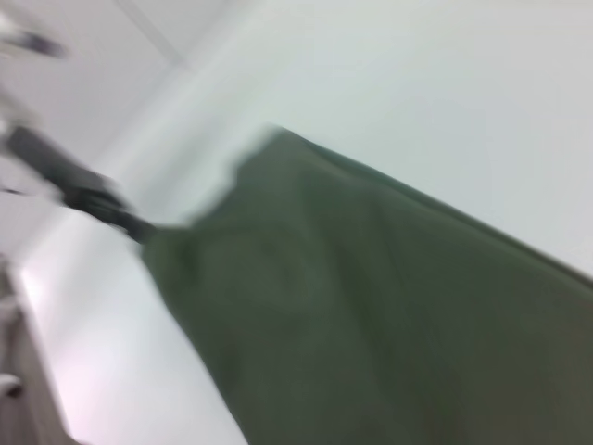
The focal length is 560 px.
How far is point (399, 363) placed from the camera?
364 millimetres

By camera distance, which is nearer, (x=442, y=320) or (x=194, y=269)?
(x=442, y=320)

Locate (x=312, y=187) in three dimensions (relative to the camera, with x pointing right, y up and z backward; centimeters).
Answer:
(1.0, 3.4, -52.2)

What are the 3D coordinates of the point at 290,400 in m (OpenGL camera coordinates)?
(-0.008, -0.124, -0.393)

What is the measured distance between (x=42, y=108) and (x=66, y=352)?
0.37m

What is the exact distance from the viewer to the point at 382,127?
529 mm

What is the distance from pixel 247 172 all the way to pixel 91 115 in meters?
0.36

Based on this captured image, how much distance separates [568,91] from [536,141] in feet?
0.16

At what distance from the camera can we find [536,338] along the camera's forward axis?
0.33 m

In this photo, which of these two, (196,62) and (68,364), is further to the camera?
(196,62)

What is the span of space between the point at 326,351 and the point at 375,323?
4.0 cm

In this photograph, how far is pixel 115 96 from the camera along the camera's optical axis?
0.85 meters

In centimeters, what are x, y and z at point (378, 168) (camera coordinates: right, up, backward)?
(6.8, 4.9, -49.9)

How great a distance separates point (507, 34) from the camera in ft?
1.64

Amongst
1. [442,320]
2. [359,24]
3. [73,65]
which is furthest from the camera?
[73,65]

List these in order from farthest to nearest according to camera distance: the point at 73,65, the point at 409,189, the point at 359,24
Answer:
the point at 73,65 > the point at 359,24 > the point at 409,189

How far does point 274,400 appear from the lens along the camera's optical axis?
40.1 centimetres

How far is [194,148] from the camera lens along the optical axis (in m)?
0.71

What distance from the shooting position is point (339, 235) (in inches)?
18.05

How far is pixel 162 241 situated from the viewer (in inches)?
23.93

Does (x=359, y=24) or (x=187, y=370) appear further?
(x=359, y=24)

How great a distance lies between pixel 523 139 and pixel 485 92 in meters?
0.07

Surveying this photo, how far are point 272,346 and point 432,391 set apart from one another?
132 millimetres
